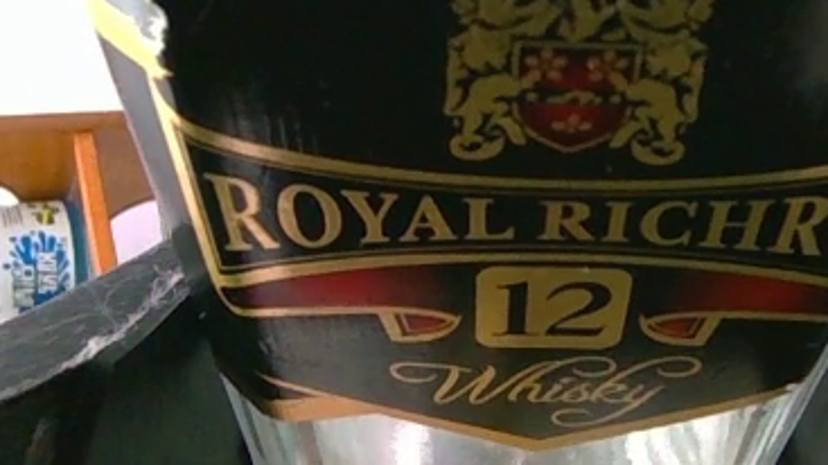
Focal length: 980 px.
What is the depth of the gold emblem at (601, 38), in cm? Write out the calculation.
Actual size: about 1.5 cm
Endpoints: (457, 35), (701, 41)
Size in pixels = sqrt((701 - 457)^2 + (41 - 35)^2) = 244 px
Depth = focal length * actual size / size in pixels = 980 * 1.5 / 244 = 6.0 cm
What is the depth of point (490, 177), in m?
0.067
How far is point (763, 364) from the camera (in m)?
0.082
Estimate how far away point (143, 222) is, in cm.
48.9
